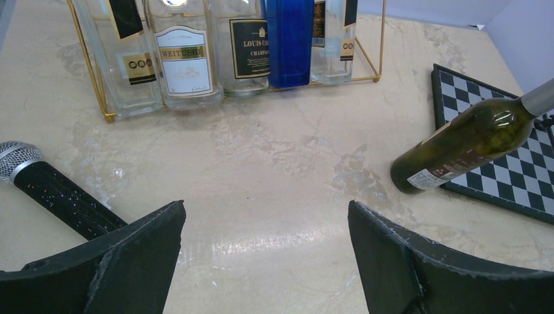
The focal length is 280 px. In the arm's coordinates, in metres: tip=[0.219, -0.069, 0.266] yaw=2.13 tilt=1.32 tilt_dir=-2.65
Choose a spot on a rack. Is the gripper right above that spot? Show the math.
Rack: pixel (95, 78)
Spot straight below the gripper: (225, 263)
Gap right in the image ≈ -0.199 m
Gap up in the image ≈ 0.221 m
Image right, in the arm's axes = (cos(yaw), sin(yaw)) = (cos(2.13), sin(2.13)) = (-0.531, 0.848)
Image up, in the arm's axes = (-sin(yaw), cos(yaw)) = (-0.848, -0.531)
Move = gap right × image right + gap up × image up = -0.199 × (-0.531, 0.848) + 0.221 × (-0.848, -0.531) = (-0.082, -0.286) m
New position = tip + move = (0.219, -0.069) + (-0.082, -0.286) = (0.137, -0.355) m
Length of the move = √((-0.082)² + (-0.286)²) = 0.298 m
Lined up (within 0.02 m)? 0.298 ≥ 0.02, so no
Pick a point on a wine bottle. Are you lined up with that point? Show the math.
Wine bottle: pixel (333, 37)
Spot straight below the gripper: (225, 263)
Gap right in the image ≈ 0.142 m
Gap up in the image ≈ 0.353 m
Image right, in the arm's axes = (cos(yaw), sin(yaw)) = (cos(2.13), sin(2.13)) = (-0.531, 0.848)
Image up, in the arm's axes = (-sin(yaw), cos(yaw)) = (-0.848, -0.531)
Move = gap right × image right + gap up × image up = 0.142 × (-0.531, 0.848) + 0.353 × (-0.848, -0.531) = (-0.375, -0.067) m
New position = tip + move = (0.219, -0.069) + (-0.375, -0.067) = (-0.156, -0.136) m
Length of the move = √((-0.375)² + (-0.067)²) = 0.381 m
Lined up (within 0.02 m)? 0.381 ≥ 0.02, so no
